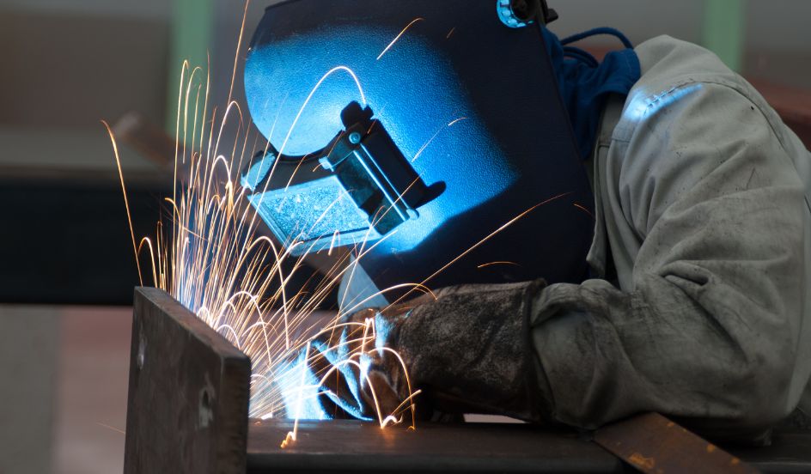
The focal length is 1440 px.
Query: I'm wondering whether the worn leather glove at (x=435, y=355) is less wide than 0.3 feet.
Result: No.
